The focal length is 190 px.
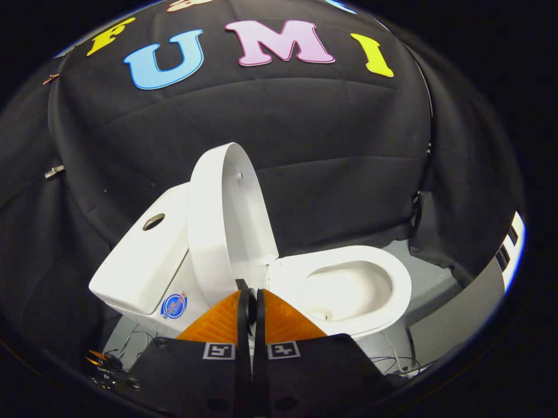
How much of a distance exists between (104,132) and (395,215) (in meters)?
1.45

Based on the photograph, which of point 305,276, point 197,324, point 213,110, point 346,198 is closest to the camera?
point 197,324

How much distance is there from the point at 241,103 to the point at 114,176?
60.3cm

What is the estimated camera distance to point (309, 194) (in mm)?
759

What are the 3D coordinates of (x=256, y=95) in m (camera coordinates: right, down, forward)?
(-0.060, -0.435, 0.525)

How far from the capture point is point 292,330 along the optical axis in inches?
3.26

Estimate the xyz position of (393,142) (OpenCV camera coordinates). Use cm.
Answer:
(52.2, -33.8, 68.8)

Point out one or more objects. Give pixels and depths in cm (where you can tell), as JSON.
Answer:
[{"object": "grey panel", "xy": [456, 316]}, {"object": "white tank", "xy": [145, 255], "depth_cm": 19.5}]

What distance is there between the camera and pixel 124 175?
56.5cm

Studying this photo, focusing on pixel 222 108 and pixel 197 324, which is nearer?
pixel 197 324

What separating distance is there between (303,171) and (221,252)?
0.63 meters

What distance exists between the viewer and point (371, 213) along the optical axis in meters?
0.88

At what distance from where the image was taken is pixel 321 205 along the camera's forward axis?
2.621 feet

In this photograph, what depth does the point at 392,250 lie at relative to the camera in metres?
0.93

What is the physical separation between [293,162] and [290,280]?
459 mm

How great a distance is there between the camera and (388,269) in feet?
1.45

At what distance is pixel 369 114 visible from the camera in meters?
0.61
